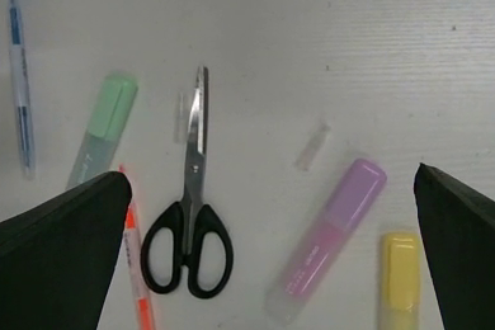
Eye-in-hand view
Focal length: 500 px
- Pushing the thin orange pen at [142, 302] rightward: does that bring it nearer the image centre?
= yes
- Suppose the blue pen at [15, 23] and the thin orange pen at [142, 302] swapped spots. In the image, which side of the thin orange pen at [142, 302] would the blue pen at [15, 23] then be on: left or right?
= right
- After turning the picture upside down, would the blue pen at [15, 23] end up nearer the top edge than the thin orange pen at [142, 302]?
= no
